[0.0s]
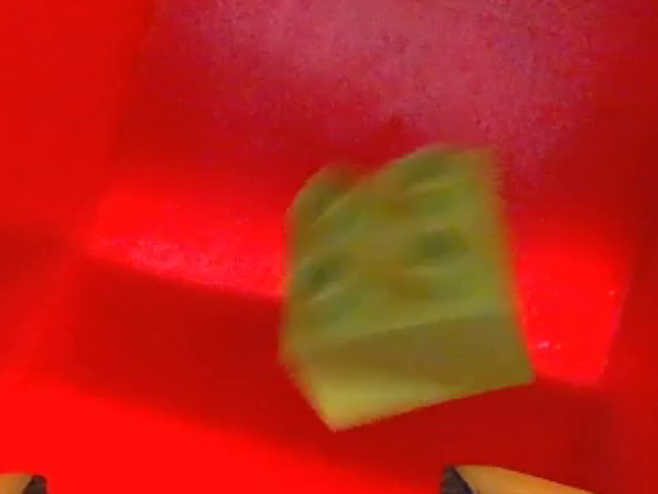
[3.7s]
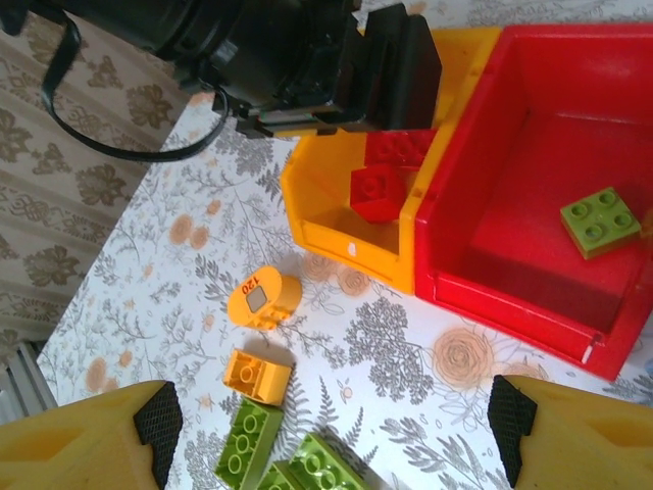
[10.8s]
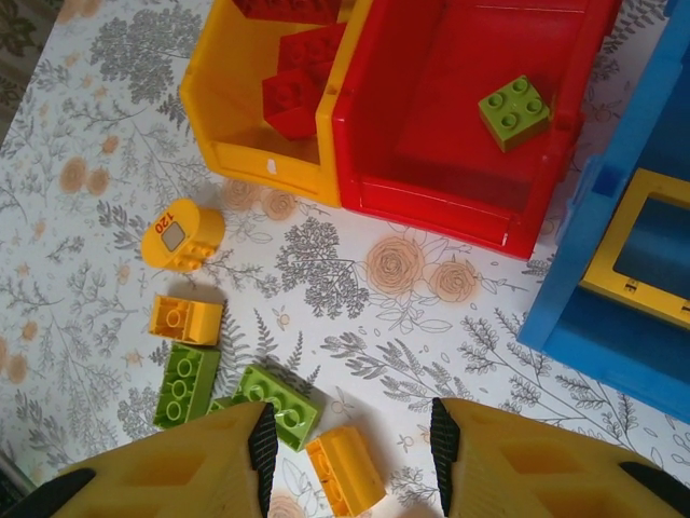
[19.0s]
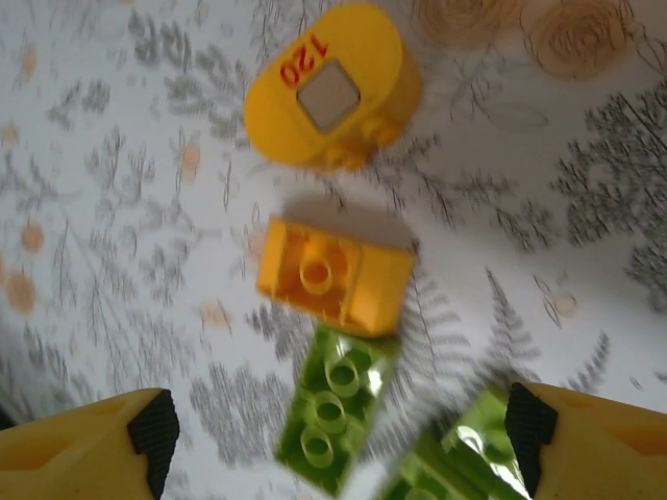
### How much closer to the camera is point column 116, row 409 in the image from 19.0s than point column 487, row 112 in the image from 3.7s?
6.8 inches

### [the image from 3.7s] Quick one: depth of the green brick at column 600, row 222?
9.4 inches

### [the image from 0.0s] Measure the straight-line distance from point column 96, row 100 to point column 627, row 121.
3.7 inches

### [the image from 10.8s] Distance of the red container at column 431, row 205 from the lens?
9.5 inches

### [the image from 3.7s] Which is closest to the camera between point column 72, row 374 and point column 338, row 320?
point column 338, row 320

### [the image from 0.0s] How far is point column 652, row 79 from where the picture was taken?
5.9 inches

